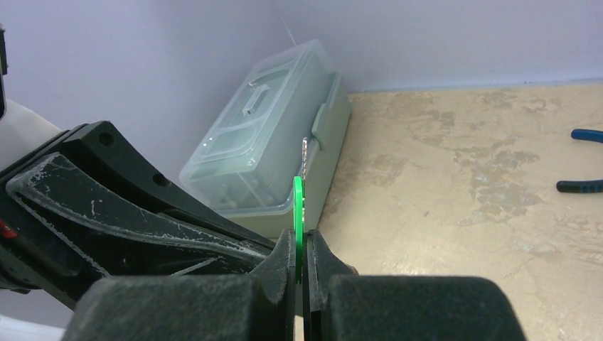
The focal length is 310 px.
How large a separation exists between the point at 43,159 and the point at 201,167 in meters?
0.417

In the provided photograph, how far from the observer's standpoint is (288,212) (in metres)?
0.513

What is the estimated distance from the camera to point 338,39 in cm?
81.6

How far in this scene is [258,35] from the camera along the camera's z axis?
2.700 ft

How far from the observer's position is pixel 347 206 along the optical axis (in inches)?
23.90

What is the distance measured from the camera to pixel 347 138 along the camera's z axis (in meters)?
0.757

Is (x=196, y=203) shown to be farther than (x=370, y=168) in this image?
No

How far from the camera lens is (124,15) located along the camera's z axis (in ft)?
1.956

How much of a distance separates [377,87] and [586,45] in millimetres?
428

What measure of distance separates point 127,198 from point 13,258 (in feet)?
0.156

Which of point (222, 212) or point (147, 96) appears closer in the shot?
point (222, 212)

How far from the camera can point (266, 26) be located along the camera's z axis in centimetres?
83.7

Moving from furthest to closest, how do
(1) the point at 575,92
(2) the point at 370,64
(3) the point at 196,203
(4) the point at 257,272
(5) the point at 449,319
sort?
(2) the point at 370,64
(1) the point at 575,92
(3) the point at 196,203
(4) the point at 257,272
(5) the point at 449,319

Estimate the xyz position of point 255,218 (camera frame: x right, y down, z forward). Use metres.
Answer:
(-0.095, 0.082, 0.572)

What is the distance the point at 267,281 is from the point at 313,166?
19.69 inches

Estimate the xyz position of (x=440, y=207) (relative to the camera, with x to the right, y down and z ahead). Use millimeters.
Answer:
(221, 56, 509)

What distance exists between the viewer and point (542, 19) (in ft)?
1.756

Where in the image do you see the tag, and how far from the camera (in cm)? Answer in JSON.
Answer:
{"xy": [297, 206], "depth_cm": 12.4}
